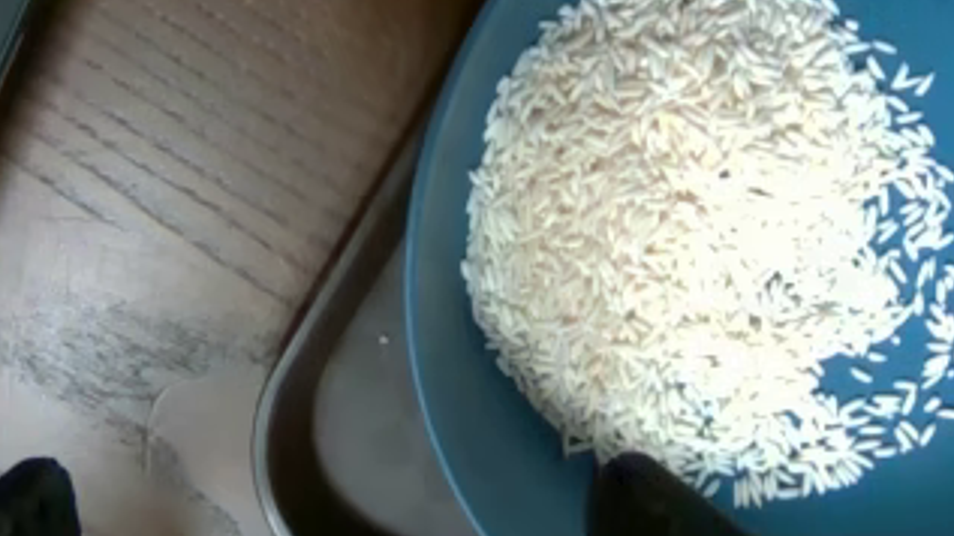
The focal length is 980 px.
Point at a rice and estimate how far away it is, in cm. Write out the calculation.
Location: (693, 260)
Edge pixels: (498, 362), (904, 121)
Apparent span = √((904 − 498)² + (362 − 121)²) = 472 px
Real span ≈ 11.0 cm
Distance = focal length × real span ÷ apparent span = 980 × 11.0 ÷ 472 = 22.8 cm
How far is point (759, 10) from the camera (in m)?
0.22
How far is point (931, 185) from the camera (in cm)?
23.0
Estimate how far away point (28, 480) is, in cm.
8.6
